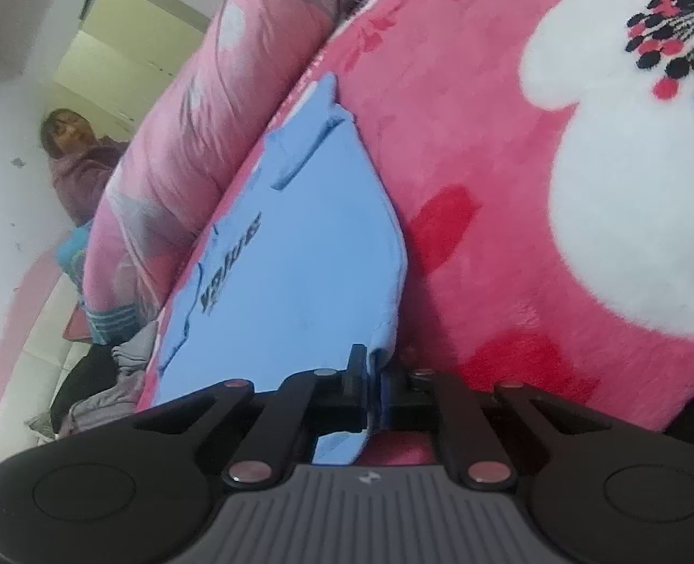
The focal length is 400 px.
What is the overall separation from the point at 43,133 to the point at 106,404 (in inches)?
39.54

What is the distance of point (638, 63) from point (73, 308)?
1.87m

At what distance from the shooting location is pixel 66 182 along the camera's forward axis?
1.03 metres

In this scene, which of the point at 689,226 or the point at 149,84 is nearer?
the point at 689,226

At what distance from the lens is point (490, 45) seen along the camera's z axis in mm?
213

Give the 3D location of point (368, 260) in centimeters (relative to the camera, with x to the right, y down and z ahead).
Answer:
(1.1, -1.1, 20.2)

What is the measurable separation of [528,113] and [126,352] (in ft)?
3.01

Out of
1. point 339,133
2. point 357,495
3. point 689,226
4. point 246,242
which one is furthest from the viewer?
point 246,242

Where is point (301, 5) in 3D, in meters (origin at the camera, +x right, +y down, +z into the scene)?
(-0.097, -0.540, 0.659)

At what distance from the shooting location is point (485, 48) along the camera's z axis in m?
0.22

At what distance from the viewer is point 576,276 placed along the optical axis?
4.22 inches

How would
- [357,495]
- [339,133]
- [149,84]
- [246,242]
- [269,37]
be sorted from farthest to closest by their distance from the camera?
[149,84] > [269,37] > [246,242] > [339,133] > [357,495]

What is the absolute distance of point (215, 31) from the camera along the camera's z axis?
0.70 metres

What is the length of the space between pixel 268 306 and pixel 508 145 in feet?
0.71

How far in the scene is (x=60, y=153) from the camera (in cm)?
106.8

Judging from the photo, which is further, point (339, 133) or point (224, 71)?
point (224, 71)

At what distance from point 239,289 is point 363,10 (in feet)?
1.91

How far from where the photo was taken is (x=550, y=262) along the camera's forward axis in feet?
0.38

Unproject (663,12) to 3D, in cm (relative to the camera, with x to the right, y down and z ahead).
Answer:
(12.3, -10.4, 9.5)

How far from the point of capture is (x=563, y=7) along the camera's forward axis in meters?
0.16

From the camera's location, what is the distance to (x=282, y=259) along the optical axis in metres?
0.33

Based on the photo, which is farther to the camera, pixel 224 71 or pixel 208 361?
pixel 224 71

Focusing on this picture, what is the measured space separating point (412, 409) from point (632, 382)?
0.06 metres
